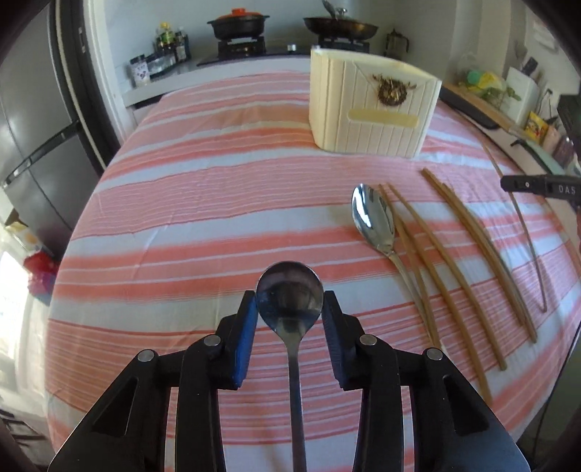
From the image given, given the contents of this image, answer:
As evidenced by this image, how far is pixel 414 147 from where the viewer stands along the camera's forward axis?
26.2cm

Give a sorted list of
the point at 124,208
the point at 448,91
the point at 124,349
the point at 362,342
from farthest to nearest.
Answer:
the point at 448,91 → the point at 124,208 → the point at 124,349 → the point at 362,342

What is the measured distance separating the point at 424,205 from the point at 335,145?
131 mm

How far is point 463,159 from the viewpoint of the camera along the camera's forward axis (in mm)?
294

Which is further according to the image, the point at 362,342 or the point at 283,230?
the point at 283,230

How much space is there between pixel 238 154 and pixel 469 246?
0.293 meters

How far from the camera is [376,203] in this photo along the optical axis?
189 millimetres

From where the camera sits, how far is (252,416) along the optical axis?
10.6cm

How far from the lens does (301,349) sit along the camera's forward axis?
0.446ft

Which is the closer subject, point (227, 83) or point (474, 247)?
point (474, 247)

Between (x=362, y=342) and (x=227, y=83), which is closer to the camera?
(x=362, y=342)

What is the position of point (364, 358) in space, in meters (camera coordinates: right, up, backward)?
(0.026, -0.043, -0.067)

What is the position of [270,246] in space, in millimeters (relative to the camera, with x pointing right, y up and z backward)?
(-17, -9, -186)

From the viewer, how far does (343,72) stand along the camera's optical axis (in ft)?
0.620

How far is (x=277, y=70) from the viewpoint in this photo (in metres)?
0.541

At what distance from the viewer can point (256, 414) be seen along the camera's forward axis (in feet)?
0.352

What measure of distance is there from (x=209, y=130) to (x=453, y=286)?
38.0 cm

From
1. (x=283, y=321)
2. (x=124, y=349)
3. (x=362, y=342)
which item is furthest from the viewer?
(x=124, y=349)

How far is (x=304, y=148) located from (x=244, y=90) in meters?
0.318

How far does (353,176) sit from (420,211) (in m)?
0.085

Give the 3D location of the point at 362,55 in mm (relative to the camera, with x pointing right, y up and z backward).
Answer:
(114, 283, -255)

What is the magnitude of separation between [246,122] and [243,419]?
0.373 meters

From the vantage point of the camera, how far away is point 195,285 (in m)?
0.163
